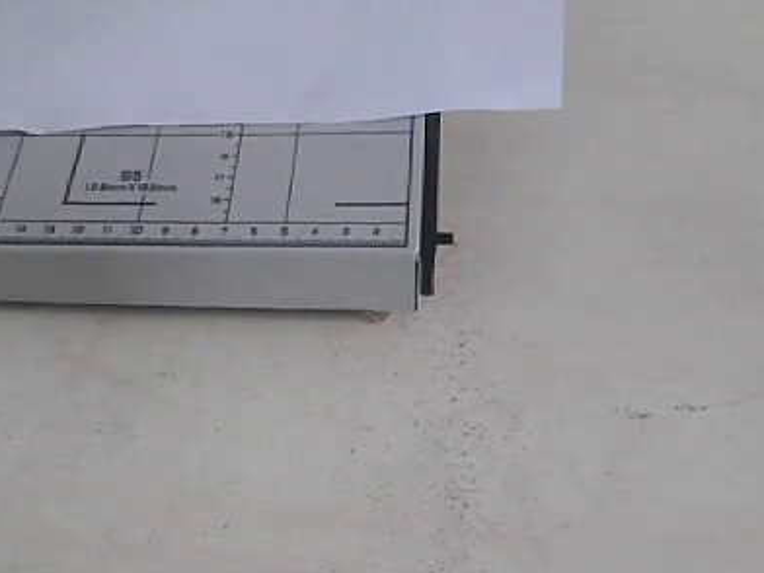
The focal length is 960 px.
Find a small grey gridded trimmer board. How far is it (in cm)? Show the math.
Location: (297, 217)
Edges: (171, 127), (171, 305)
Size in pixels = 305 - 127 = 178 px
Actual size ≈ 6.3 cm
Distance = focal length * actual size / size in pixels = 960 * 6.3 / 178 = 34.0 cm
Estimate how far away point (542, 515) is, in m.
0.295
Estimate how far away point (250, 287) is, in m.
0.328
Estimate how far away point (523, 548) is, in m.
0.290
